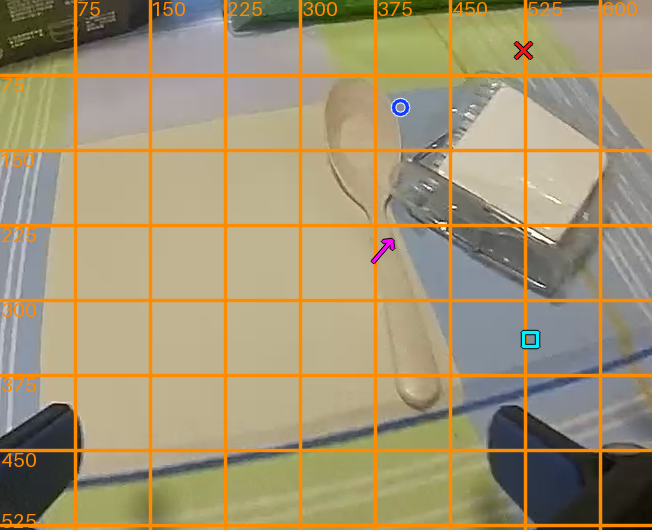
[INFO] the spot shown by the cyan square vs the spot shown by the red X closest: The spot shown by the cyan square.
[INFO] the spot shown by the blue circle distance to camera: 0.324 m.
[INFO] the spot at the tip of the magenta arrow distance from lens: 0.265 m.
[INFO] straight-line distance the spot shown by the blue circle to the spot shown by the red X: 0.103 m.
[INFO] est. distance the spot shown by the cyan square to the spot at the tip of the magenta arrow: 0.068 m.
